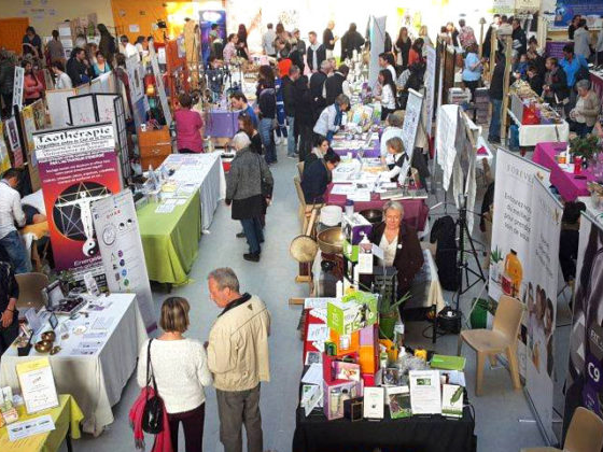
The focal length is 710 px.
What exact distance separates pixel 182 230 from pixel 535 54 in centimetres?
950

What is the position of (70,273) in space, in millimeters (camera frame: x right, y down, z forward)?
(-1954, 405, 5982)

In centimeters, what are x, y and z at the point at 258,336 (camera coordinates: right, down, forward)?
(-24, 62, 399)

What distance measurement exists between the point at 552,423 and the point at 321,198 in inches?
136

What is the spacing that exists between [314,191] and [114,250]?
242 cm

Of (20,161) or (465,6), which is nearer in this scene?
(20,161)

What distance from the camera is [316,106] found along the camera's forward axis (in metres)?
10.7

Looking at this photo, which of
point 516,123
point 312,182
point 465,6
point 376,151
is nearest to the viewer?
point 312,182

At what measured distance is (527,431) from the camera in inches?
186

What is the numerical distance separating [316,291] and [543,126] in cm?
562

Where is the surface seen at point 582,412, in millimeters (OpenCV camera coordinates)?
(1488, 991, 3737)

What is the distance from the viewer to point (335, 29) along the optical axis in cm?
2032

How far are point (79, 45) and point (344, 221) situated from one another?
43.5ft

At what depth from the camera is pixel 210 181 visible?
28.4 ft

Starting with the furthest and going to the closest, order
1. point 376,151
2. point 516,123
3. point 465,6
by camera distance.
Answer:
1. point 465,6
2. point 516,123
3. point 376,151

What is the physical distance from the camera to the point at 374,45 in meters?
13.1

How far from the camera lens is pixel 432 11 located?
19733 millimetres

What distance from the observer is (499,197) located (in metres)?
5.41

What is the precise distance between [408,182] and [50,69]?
10.3 meters

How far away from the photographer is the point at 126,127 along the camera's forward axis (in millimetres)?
11028

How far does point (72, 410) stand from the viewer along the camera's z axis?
437 centimetres

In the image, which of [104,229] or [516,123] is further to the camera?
[516,123]

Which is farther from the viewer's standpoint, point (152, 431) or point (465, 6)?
point (465, 6)
